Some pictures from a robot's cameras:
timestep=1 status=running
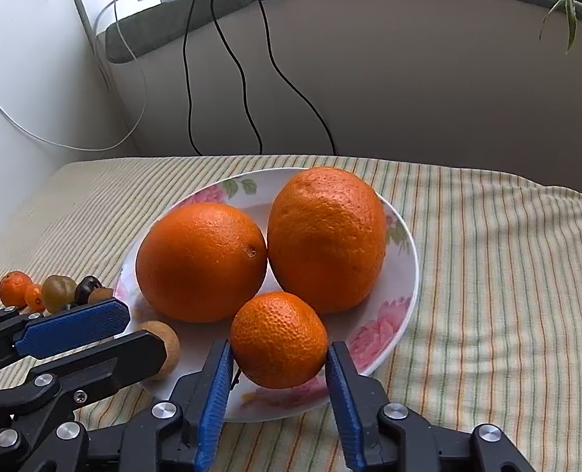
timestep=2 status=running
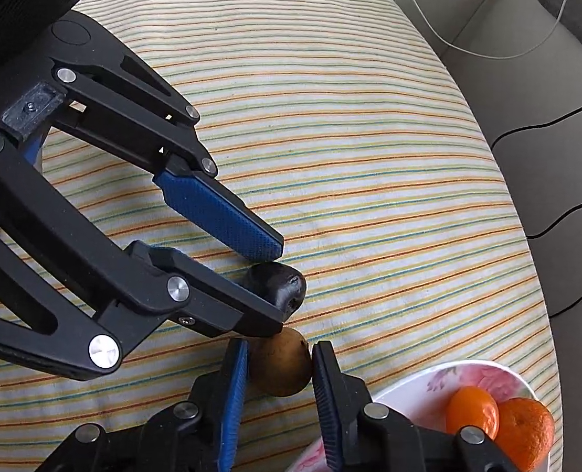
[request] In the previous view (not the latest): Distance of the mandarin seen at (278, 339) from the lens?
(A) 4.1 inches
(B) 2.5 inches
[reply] (A)
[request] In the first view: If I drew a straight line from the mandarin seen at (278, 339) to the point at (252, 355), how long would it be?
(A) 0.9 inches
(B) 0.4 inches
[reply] (B)
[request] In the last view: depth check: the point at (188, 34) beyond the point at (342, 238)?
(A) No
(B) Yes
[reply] (B)
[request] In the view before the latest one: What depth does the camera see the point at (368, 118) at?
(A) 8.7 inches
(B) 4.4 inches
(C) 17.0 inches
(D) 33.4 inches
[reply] (C)
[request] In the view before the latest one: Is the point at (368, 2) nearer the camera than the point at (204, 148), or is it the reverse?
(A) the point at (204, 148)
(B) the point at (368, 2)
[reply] (B)
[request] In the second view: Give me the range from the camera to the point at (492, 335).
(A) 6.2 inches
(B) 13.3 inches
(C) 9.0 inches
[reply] (A)
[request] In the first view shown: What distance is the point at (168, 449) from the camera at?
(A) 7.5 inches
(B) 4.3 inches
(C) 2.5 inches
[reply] (C)
